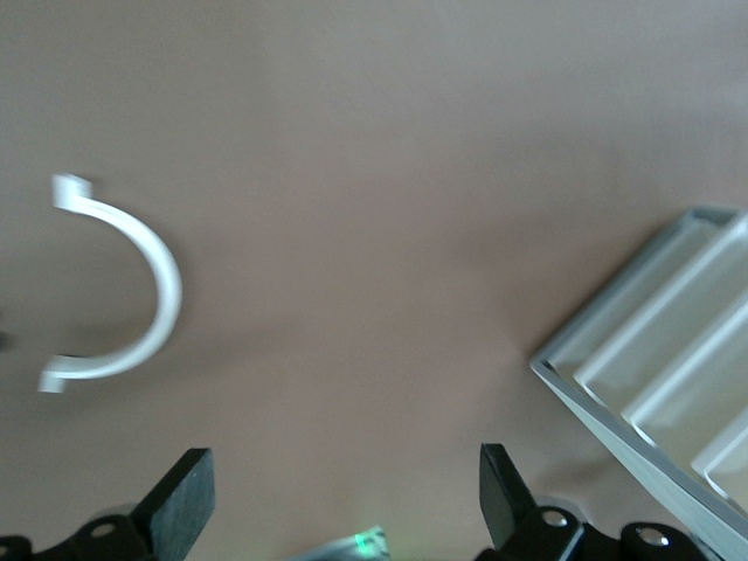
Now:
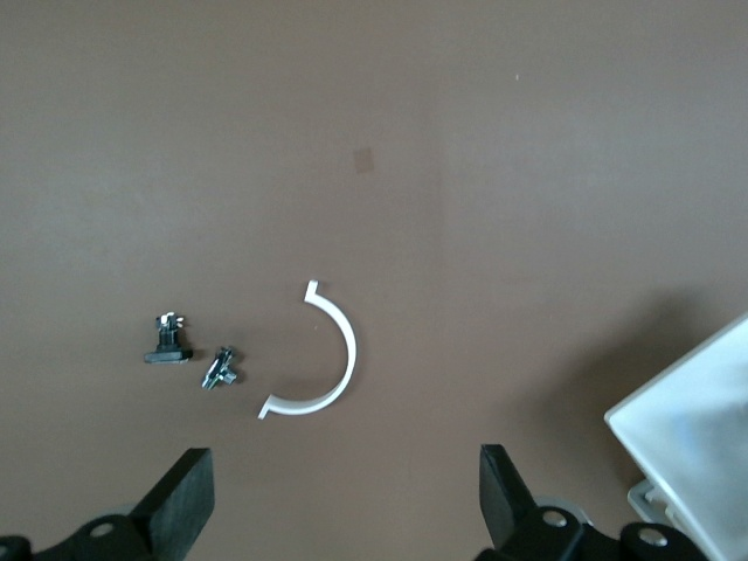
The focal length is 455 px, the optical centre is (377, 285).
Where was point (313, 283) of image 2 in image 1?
[74, 180]
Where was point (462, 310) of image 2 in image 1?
[311, 187]
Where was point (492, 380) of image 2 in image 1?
[366, 273]
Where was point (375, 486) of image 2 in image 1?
[244, 432]
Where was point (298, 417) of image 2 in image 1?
[112, 378]
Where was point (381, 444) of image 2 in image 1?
[239, 382]
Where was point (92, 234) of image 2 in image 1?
out of view
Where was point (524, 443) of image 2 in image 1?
[414, 339]
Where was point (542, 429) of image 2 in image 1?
[433, 319]
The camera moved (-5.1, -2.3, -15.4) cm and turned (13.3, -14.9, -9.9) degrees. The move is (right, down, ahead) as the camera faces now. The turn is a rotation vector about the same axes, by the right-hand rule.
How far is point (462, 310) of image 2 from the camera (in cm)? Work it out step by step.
Match in image 1: (311, 187)
Lens distortion: small
Without the rotation = (311, 187) rotated by (-13.3, 14.9, 9.9) degrees = (439, 295)
Parallax in x = 439 − 462 = -23 px
Pixels from centre = 439 − 377 = 62 px
Depth = (focal length × move right − pixels from centre × move ahead) ÷ parallax = (455 × (-5.1) − 62 × (-15.4)) ÷ (-23) = (-2320.5 − (-954.8)) ÷ (-23) = -1365.7 ÷ (-23) = 59.4 cm
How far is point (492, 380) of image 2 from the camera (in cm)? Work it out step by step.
Match in image 1: (366, 273)
Lens distortion: small
Without the rotation = (366, 273) rotated by (-13.3, 14.9, 9.9) degrees = (480, 390)
Parallax in x = 480 − 492 = -12 px
Pixels from centre = 480 − 377 = 103 px
Depth = (focal length × move right − pixels from centre × move ahead) ÷ parallax = (455 × (-5.1) − 103 × (-15.4)) ÷ (-12) = (-2320.5 − (-1586.2)) ÷ (-12) = -734.3 ÷ (-12) = 61.2 cm
